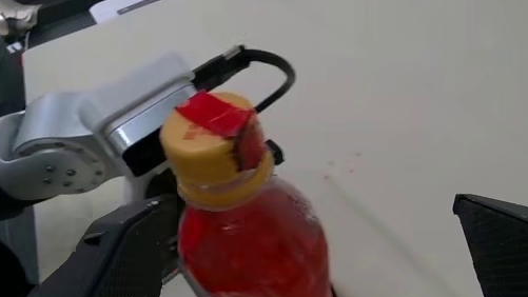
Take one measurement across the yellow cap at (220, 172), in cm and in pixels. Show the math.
True size: about 3.1 cm
Endpoints: (163, 146), (258, 189)
Apparent size = sqrt((258 - 163)^2 + (189 - 146)^2) = 104 px
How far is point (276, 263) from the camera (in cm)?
14.0
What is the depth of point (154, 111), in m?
0.17
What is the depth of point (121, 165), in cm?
17.7
